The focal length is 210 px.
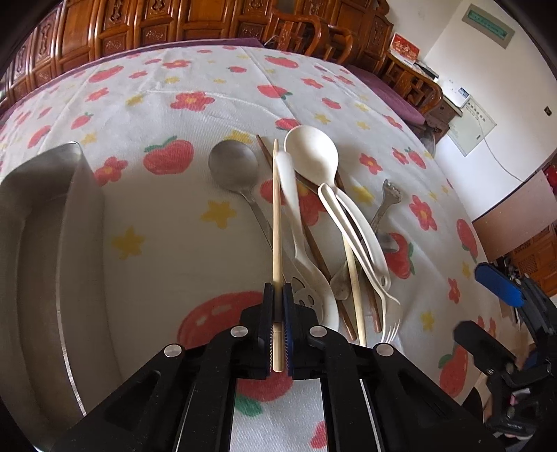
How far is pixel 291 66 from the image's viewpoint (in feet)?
1.155

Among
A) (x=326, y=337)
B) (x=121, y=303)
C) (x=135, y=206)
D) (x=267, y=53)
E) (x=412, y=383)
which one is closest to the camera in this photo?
(x=412, y=383)

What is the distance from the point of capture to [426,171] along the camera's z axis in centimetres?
30.2

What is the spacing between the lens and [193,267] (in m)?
0.134

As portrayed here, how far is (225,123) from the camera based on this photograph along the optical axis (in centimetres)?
20.6

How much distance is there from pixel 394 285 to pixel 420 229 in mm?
97

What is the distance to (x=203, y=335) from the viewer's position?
117 mm

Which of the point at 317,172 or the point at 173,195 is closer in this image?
the point at 173,195

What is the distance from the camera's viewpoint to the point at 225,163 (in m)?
0.172

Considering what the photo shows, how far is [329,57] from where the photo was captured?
59.4 cm

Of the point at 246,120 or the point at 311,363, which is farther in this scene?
the point at 246,120

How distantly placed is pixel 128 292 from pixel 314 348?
120 mm

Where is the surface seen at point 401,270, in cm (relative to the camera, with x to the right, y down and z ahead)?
(12.0, 3.3, 18.3)

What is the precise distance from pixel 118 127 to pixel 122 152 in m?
0.052

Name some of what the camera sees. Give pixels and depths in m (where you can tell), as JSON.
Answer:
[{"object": "strawberry tablecloth", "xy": [157, 216], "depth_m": 0.142}, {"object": "metal tray", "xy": [42, 243]}, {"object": "slotted white spoon", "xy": [306, 278], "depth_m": 0.148}, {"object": "pale bamboo chopstick", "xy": [276, 216], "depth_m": 0.148}, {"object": "metal spoon", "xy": [234, 167], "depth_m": 0.175}]

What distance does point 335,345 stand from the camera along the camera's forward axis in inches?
2.73

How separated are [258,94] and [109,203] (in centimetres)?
23.7

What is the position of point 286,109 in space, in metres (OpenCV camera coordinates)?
(0.011, -0.170, 0.250)
